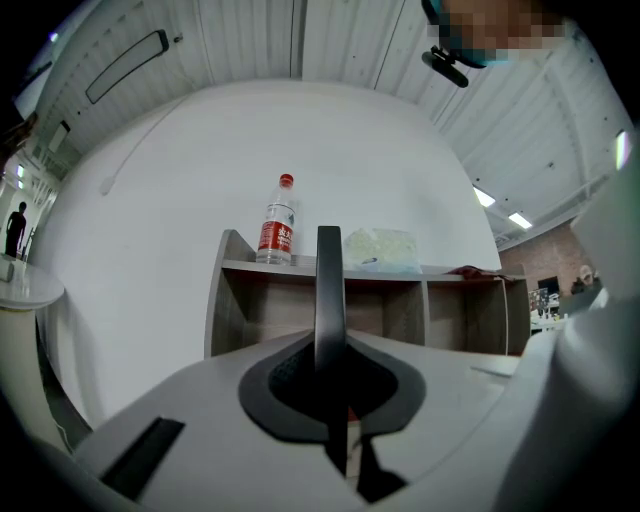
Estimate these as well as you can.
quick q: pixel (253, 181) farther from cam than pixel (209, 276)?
yes

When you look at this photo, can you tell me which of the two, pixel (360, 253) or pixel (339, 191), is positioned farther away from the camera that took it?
Looking at pixel (360, 253) and pixel (339, 191), the one further back is pixel (339, 191).

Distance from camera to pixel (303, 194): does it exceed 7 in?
yes

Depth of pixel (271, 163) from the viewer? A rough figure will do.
The image puts pixel (271, 163) at a depth of 17 in.

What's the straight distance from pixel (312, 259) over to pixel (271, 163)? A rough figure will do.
The straight-line distance between pixel (312, 259) and pixel (271, 163) is 13 in.

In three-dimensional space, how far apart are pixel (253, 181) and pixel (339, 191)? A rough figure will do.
The actual distance between pixel (253, 181) and pixel (339, 191) is close to 10 in.

